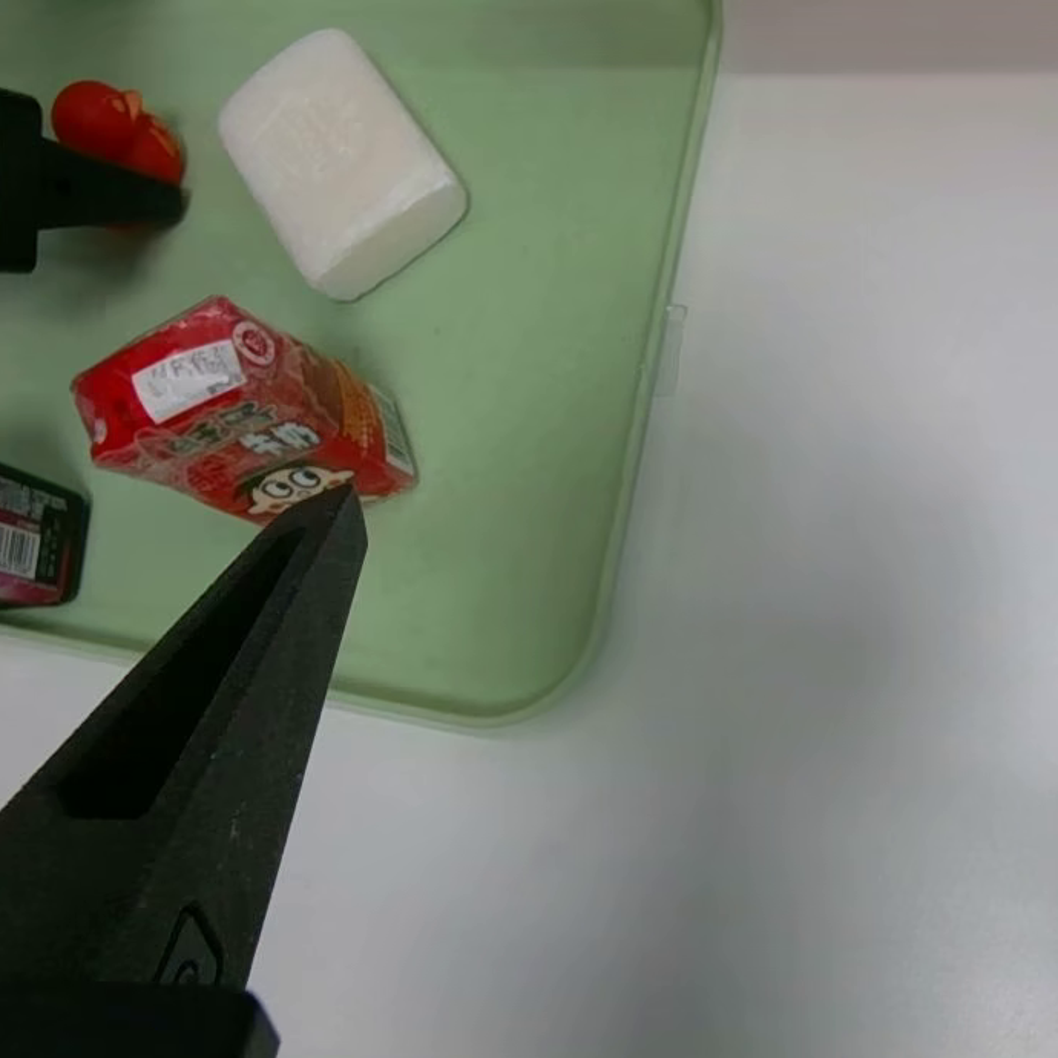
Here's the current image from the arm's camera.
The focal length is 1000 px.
Question: In the real world, how wide is the white block at (342, 166)?
Answer: 5.7 centimeters.

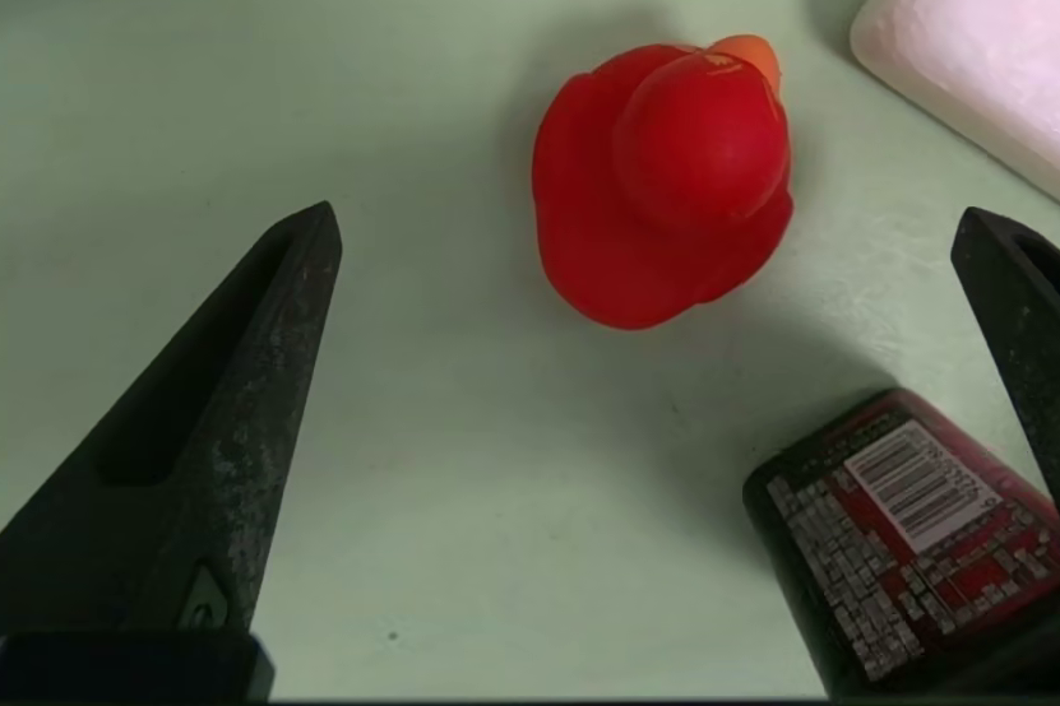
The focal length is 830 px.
Question: In the real world, how wide is the red rubber duck at (661, 144)?
Answer: 4.2 centimeters.

